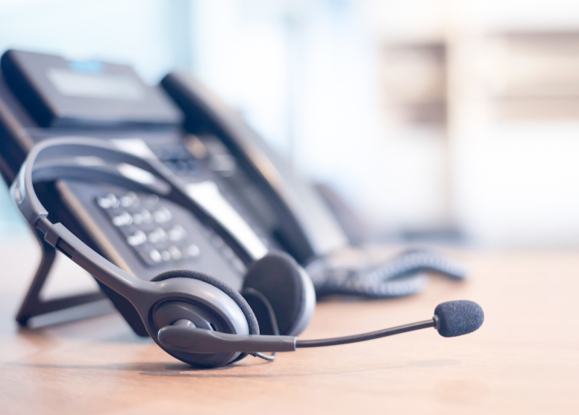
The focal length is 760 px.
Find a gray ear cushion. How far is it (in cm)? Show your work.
Position in the image: (220, 286)
Opposite edges: (166, 271), (259, 326)
Size in pixels = sqrt((259 - 166)^2 + (326 - 271)^2) = 108 px
True size: about 5.7 cm
Depth = focal length * true size / size in pixels = 760 * 5.7 / 108 = 40.1 cm
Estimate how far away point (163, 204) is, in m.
0.55
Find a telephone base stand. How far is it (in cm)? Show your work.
Position in the image: (55, 304)
Opposite edges: (33, 279), (83, 317)
Size in pixels = sqrt((83 - 33)^2 + (317 - 279)^2) = 63 px
True size: about 4.3 cm
Depth = focal length * true size / size in pixels = 760 * 4.3 / 63 = 51.9 cm
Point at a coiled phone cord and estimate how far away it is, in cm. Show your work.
Position in the image: (385, 275)
Opposite edges: (313, 283), (462, 266)
Size in pixels = sqrt((462 - 313)^2 + (283 - 266)^2) = 150 px
True size: about 11.9 cm
Depth = focal length * true size / size in pixels = 760 * 11.9 / 150 = 60.3 cm
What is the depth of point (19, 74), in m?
0.53
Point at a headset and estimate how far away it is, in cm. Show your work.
Position in the image: (193, 294)
Opposite edges: (14, 182), (469, 331)
Size in pixels = sqrt((469 - 14)^2 + (331 - 182)^2) = 479 px
True size: about 25.7 cm
Depth = focal length * true size / size in pixels = 760 * 25.7 / 479 = 40.8 cm
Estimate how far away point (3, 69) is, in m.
0.54
